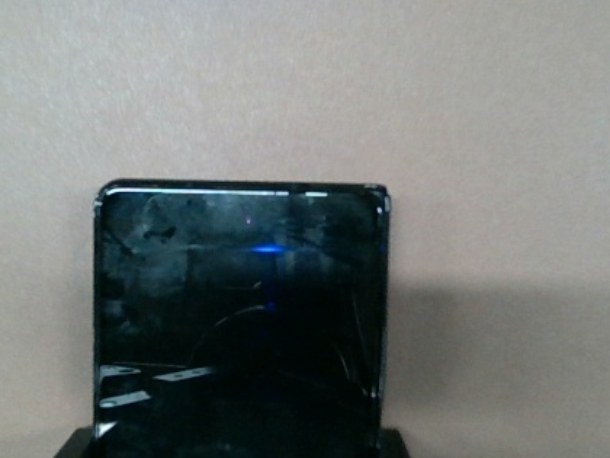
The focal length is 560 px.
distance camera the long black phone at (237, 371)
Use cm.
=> 12.7
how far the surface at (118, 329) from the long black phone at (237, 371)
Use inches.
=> 1.2
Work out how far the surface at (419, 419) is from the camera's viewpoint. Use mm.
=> 152
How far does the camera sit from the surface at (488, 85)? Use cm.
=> 14.9
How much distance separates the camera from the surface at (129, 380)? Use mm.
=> 128
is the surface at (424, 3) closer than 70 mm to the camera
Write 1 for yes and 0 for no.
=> 0
